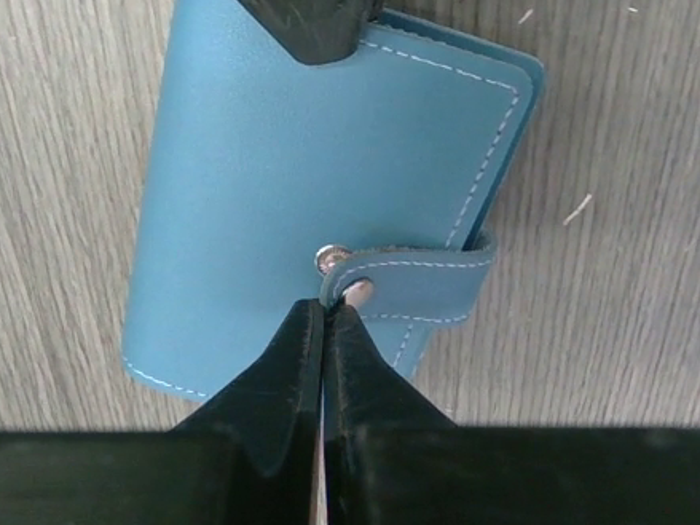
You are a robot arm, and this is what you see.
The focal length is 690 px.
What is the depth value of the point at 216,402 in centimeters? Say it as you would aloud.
nine centimetres
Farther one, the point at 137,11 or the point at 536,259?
the point at 536,259
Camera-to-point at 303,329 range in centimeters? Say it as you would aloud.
twelve centimetres
